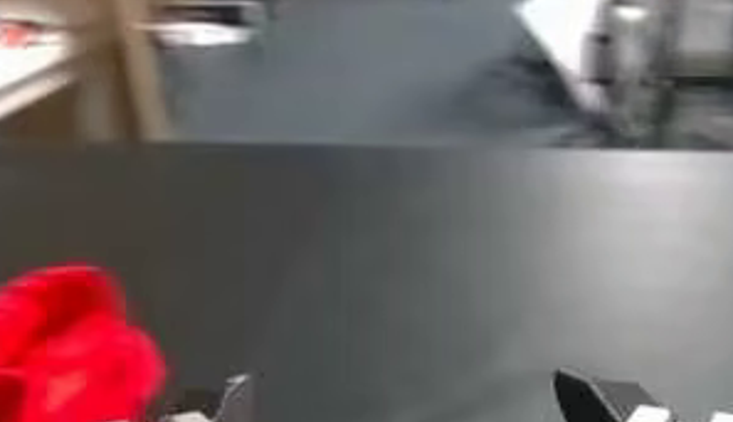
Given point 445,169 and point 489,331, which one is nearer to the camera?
point 489,331

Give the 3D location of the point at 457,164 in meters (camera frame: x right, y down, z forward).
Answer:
(0.068, -0.035, 0.605)

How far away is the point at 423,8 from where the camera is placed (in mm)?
5146

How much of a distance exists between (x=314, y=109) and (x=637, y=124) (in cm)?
141.8

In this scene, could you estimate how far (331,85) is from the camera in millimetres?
3765

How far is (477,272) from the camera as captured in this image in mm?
462

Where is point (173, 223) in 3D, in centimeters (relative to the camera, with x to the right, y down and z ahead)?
(-13.0, 0.8, 55.0)

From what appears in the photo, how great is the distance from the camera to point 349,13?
5208 mm

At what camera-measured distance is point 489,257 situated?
1.563 feet

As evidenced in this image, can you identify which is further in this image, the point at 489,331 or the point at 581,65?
the point at 581,65

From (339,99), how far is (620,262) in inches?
124.11

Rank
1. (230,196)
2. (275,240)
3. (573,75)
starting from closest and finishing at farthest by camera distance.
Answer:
(275,240) → (230,196) → (573,75)

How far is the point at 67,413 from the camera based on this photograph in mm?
339

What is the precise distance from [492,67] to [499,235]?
3.46 meters

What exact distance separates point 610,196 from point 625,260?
86 millimetres

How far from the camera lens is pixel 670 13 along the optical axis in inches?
78.96

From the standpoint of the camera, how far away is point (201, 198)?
22.91 inches

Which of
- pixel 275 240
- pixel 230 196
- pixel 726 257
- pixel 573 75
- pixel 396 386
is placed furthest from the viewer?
pixel 573 75

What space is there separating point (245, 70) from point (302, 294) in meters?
3.75

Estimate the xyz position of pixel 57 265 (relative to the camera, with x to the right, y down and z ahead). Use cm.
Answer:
(-19.1, 3.4, 50.4)

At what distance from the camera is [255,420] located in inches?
14.09

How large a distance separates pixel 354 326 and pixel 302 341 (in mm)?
29
